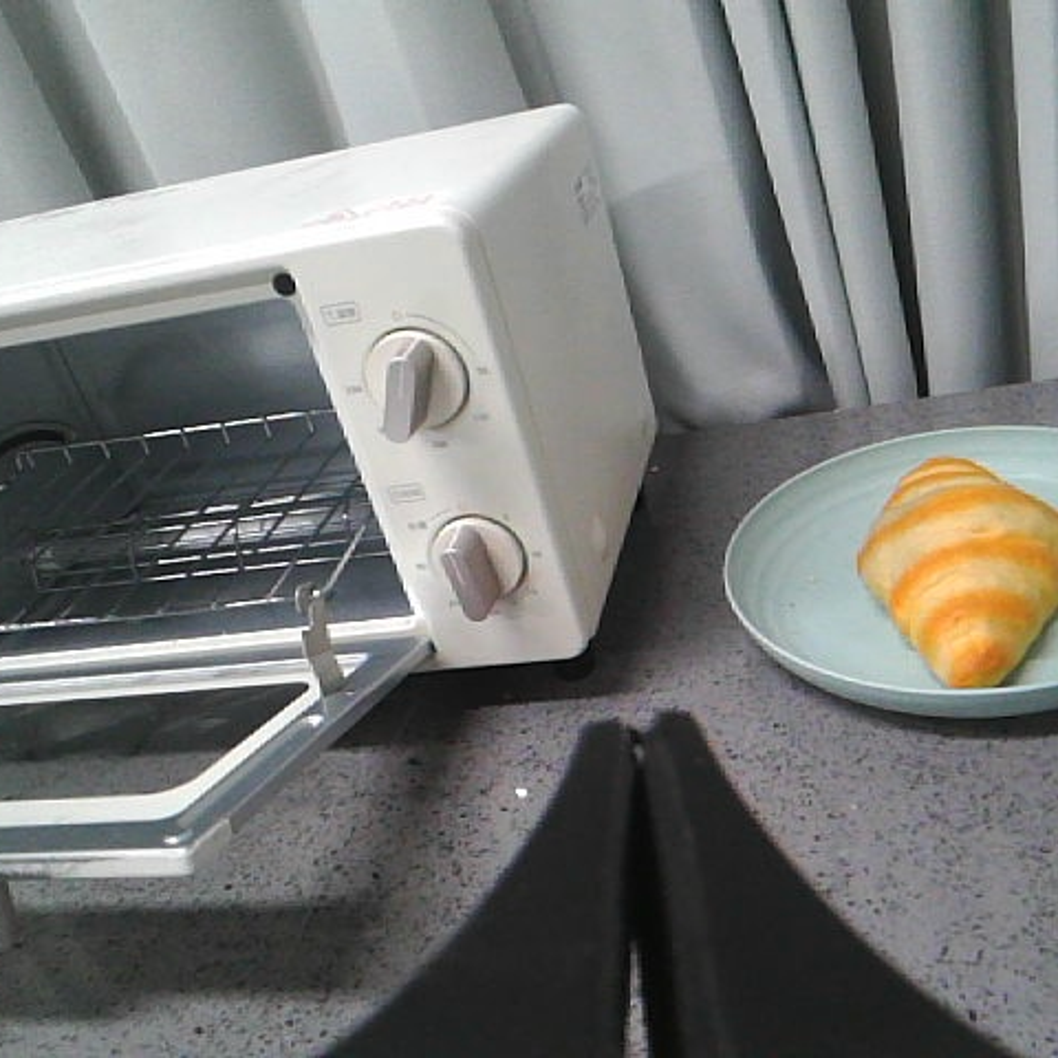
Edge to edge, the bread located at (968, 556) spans 3.1in.
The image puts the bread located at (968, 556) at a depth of 15.8in.
